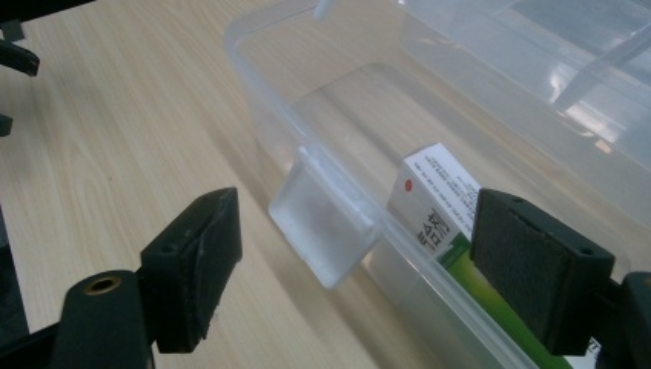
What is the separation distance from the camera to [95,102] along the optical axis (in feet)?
1.137

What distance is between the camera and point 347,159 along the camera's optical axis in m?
0.308

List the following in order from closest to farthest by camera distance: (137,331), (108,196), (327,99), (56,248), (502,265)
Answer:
(137,331) → (502,265) → (56,248) → (108,196) → (327,99)

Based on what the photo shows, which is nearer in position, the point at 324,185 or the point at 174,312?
the point at 174,312

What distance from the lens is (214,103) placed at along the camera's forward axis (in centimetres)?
34.5

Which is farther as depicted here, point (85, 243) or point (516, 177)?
point (516, 177)

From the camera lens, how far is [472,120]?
33.3cm

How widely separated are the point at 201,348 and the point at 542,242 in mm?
223

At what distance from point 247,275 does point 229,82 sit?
0.712 ft

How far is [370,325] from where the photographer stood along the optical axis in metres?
0.233

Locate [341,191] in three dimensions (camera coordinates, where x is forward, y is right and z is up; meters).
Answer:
(0.173, 0.009, -0.004)

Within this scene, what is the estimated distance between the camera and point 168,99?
0.350m

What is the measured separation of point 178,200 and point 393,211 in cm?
18.1

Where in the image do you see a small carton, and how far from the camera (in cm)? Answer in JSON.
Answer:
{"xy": [441, 211], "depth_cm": 17.4}

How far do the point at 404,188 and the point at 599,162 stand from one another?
0.231 m

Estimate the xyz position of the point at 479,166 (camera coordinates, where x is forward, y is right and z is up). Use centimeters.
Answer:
(30.4, 14.1, 1.6)

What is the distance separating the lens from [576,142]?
31.6 cm

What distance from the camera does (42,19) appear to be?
0.418 meters
